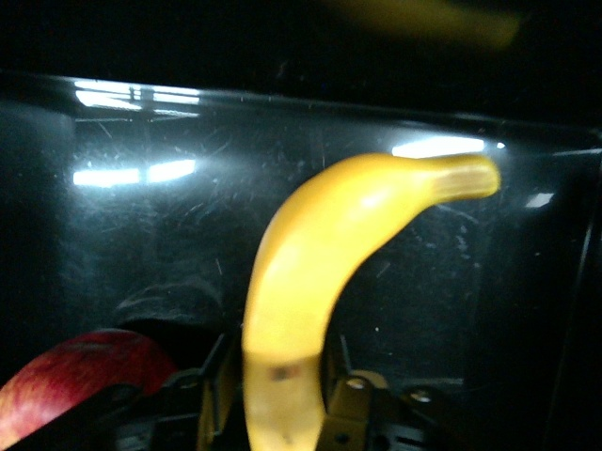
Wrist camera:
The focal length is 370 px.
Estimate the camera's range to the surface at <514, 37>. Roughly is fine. ~0.10 m.
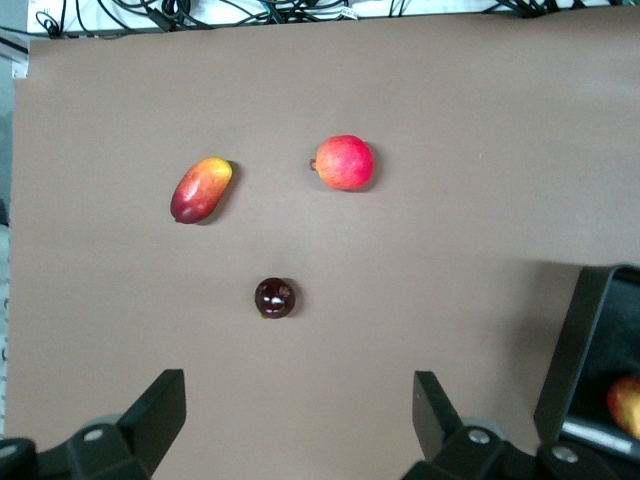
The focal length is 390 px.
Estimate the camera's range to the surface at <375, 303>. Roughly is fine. ~0.57 m.
